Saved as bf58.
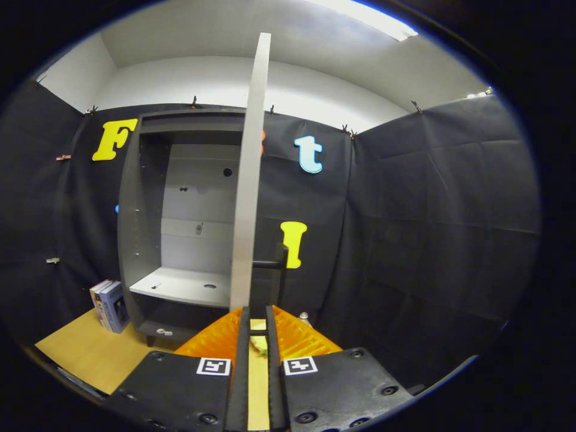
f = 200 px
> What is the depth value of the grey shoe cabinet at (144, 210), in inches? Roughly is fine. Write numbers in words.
twenty-two inches
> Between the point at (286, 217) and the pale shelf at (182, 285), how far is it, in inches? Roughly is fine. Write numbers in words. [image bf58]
twenty-eight inches
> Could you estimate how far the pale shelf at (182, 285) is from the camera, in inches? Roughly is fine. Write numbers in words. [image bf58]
twenty-two inches
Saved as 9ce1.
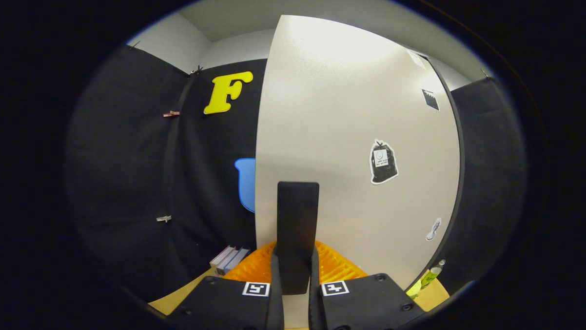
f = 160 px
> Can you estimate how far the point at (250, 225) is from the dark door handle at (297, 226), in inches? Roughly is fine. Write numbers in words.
twenty-nine inches
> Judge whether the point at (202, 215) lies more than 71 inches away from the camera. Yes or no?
no
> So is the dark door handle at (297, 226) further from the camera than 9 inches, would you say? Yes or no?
no
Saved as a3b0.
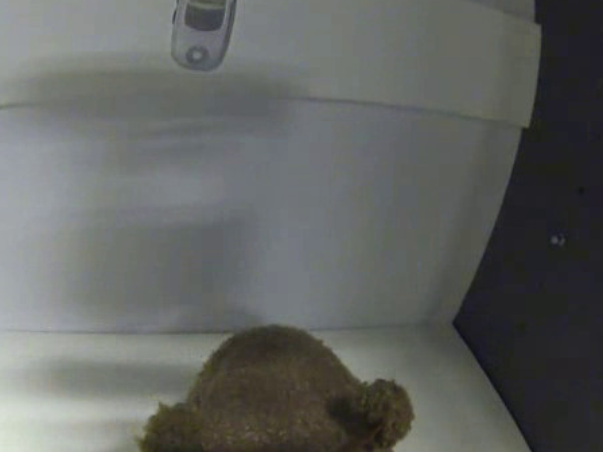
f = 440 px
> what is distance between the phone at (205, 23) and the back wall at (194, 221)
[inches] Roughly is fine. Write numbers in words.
five inches
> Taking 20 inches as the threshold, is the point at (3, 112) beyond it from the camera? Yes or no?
no
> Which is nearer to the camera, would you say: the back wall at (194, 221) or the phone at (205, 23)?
the phone
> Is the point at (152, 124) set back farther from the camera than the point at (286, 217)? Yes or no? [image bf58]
no
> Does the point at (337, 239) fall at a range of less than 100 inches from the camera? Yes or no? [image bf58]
yes
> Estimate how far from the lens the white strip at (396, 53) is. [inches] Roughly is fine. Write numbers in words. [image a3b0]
eight inches
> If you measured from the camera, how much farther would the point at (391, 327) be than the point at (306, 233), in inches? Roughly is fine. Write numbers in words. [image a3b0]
two inches
